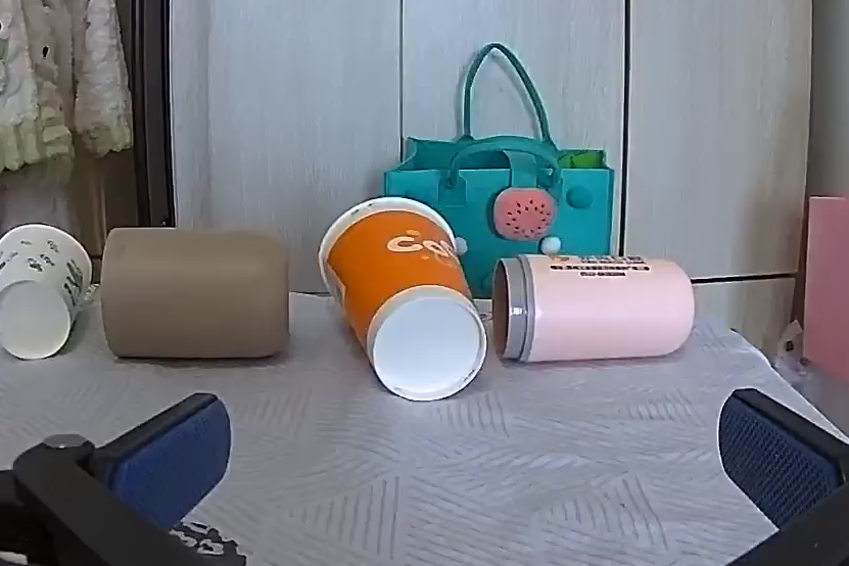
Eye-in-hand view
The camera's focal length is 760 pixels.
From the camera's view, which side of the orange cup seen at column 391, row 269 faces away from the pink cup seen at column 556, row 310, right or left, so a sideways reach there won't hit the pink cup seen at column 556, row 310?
Left.
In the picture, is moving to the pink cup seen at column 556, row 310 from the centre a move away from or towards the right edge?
Towards.
